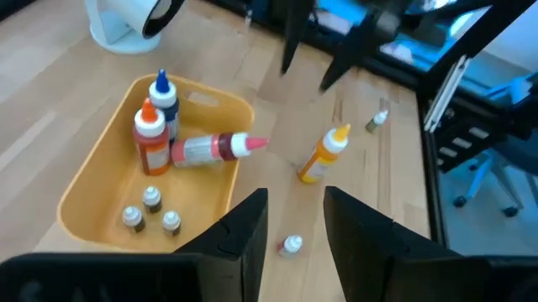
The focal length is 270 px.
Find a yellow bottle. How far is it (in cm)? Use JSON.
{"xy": [324, 155], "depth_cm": 34.5}
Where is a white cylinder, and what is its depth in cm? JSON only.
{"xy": [126, 19], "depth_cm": 37.3}
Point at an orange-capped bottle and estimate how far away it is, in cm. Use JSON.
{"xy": [150, 140], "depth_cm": 27.5}
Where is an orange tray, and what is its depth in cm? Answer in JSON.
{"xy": [92, 181], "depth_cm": 25.6}
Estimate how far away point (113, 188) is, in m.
0.29
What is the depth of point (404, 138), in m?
0.52
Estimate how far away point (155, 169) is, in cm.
32.2
